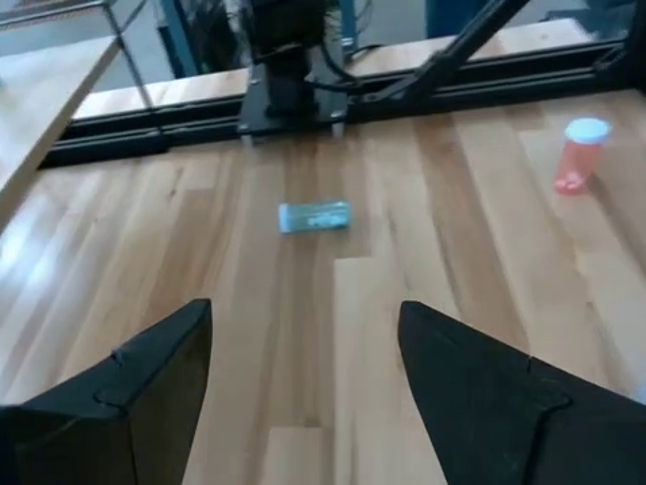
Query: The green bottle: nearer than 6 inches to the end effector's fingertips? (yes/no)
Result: no
